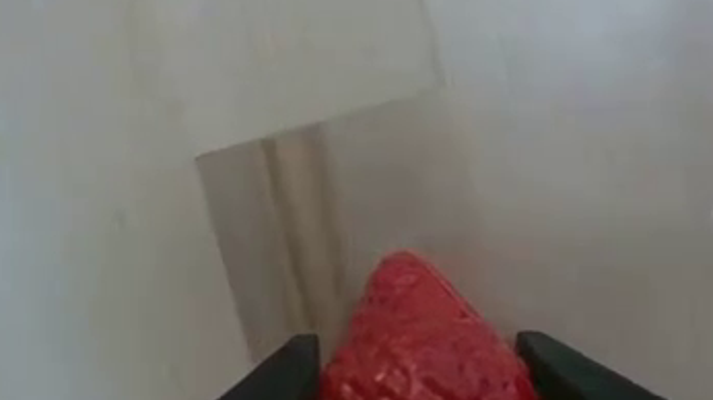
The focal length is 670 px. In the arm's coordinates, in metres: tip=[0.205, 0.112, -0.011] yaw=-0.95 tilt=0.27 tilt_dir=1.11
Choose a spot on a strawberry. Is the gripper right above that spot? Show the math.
Strawberry: at (427, 392)
Going straight down, the gripper lands at: (420, 357)
Offset right in the image ≈ 0.001 m
Offset up in the image ≈ 0.002 m
Image right, in the arm's axes = (cos(yaw), sin(yaw)) = (cos(-0.95), sin(-0.95)) = (0.582, -0.813)
Image up, in the arm's axes = (-sin(yaw), cos(yaw)) = (0.813, 0.582)
Move = offset right × image right + offset up × image up = 0.001 × (0.582, -0.813) + 0.002 × (0.813, 0.582) = (0.002, 0.000) m
Goal = tip + move = (0.205, 0.112) + (0.002, 0.000) = (0.207, 0.112) m
Distance to move = √(0.002² + 0.000²) = 0.002 m
Lined up (within 0.02 m)? 0.002 < 0.02, so yes
